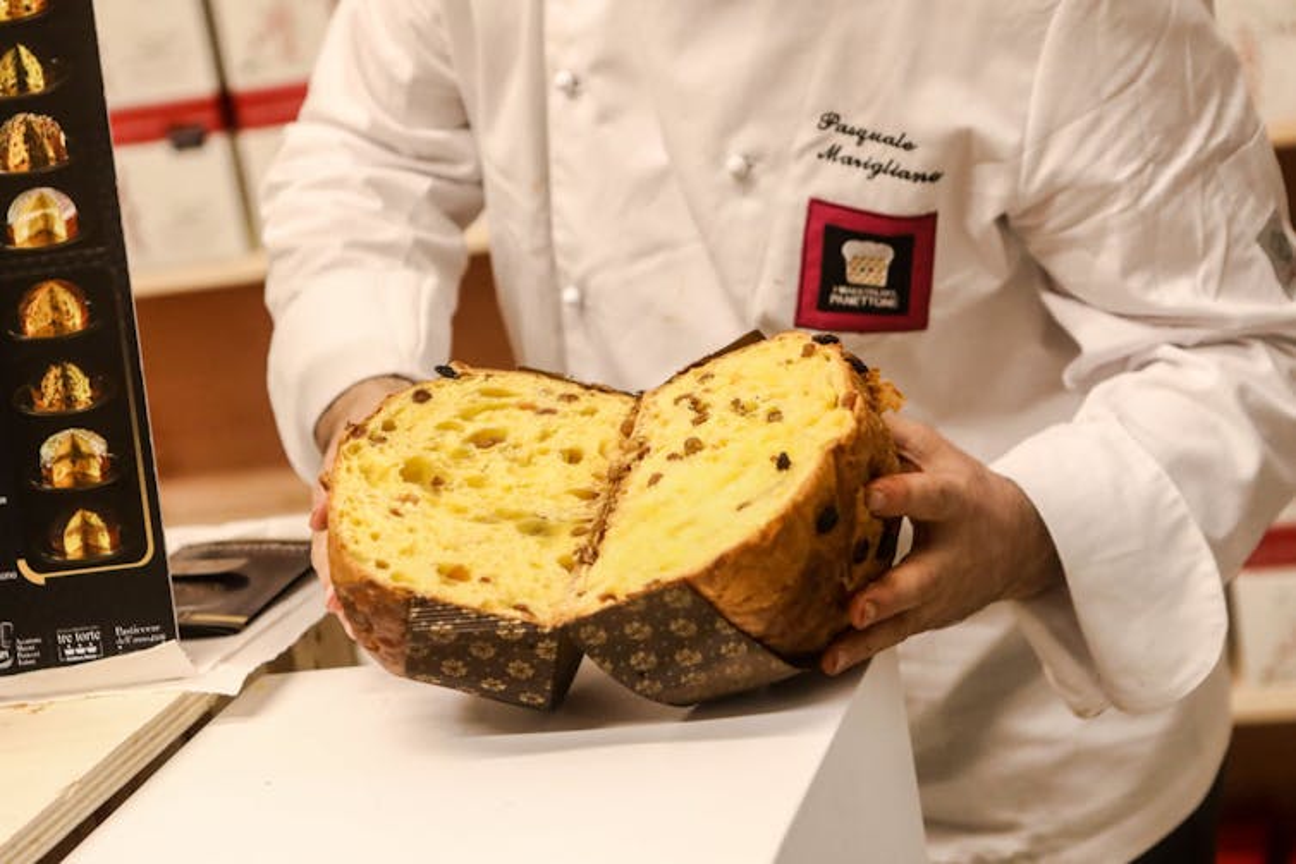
Comparing how far the surface at <203, 636> and the surface at <774, 711> are from the camera, the nearer is the surface at <774, 711>.
The distance separating the surface at <999, 54> and the jacket cuff seen at <1116, 572> is roughly 1.0 feet.
The jacket cuff seen at <1116, 572> sits 4.5 feet from the camera.
The range from the camera to the surface at <999, 54> is 4.7 feet.
